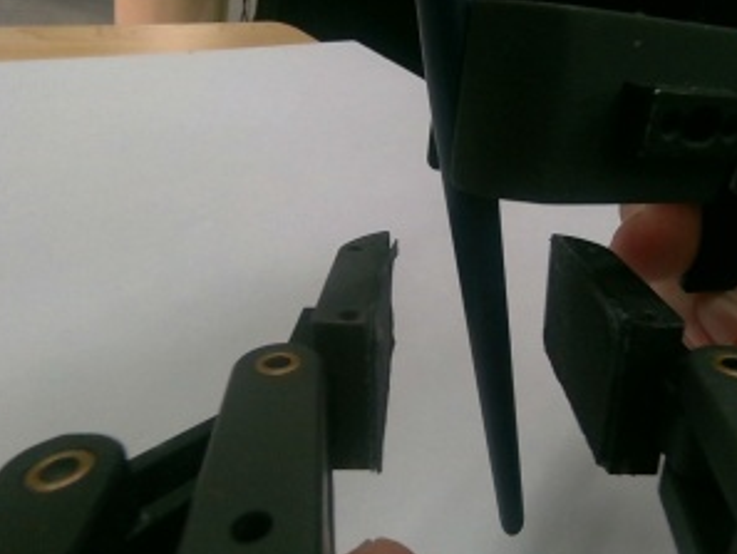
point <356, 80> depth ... 47 cm
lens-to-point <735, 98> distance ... 6 cm
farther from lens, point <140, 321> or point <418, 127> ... point <418, 127>
